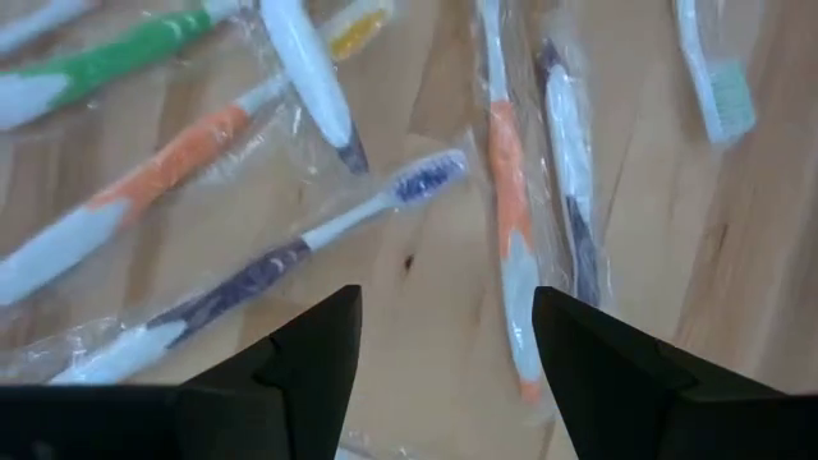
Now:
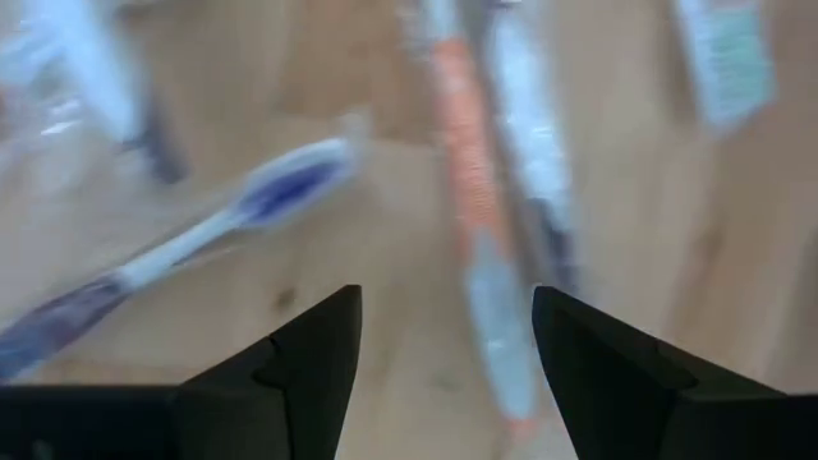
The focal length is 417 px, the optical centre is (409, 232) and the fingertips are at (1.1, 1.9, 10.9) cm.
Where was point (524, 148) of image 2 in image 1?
[563, 167]
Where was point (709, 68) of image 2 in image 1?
[712, 101]
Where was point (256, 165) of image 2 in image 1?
[403, 164]
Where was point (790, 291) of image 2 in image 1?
[787, 275]
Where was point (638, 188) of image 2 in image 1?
[658, 191]
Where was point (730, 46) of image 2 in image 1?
[725, 87]
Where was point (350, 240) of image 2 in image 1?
[459, 222]
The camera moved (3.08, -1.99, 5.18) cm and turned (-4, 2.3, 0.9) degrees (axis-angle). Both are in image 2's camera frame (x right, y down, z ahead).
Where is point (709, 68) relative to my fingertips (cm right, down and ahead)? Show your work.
Match in image 1: (712, 101)
Lens distortion: small
Corrected for the turn = (712, 101) rotated by (4, -2.3, -0.9) degrees = (692, 68)
Parallax in x = 692 - 709 = -17 px
Pixels from centre = 692 - 409 = 283 px
Depth = (focal length × move right - pixels from centre × move ahead) / parallax = (417 × 3.08 - 283 × 5.18) / (-17) = (1284.36 - 1465.94) / (-17) = -181.58 / (-17) = 10.7 cm
Right of the camera ≈ 7.8 cm
Down from the camera ≈ -4.3 cm
From the fingertips = (right, down, depth) - fingertips = (7.8, -4.3, 10.7) - (1.1, 1.9, 10.9) = (6.7, -6.2, -0.2) cm
Would closing now pinch that exact spot? no
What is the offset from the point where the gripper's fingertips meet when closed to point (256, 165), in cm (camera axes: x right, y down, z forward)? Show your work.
Match in image 1: (403, 164)
Lens distortion: small
Corrected for the turn = (403, 164) rotated by (4, -2.3, -0.9) degrees = (385, 134)
Parallax in x = 385 - 256 = 129 px
Pixels from centre = 385 - 409 = -24 px
Depth = (focal length × move right - pixels from centre × move ahead) / parallax = (417 × 3.08 - (-24) × 5.18) / 129 = (1284.36 - (-124.32)) / 129 = 1408.68 / 129 = 10.9 cm
Right of the camera = (x - centre x) × depth / focal length = (256 - 409) × 10.9 / 417 = -4.0 cm
Down from the camera = (y - centre y) × depth / focal length = (165 - 232) × 10.9 / 417 = -1.8 cm
From the fingertips = (right, down, depth) - fingertips = (-4.0, -1.8, 10.9) - (1.1, 1.9, 10.9) = (-5.1, -3.7, 0.0) cm
Would closing now pinch that exact spot? no
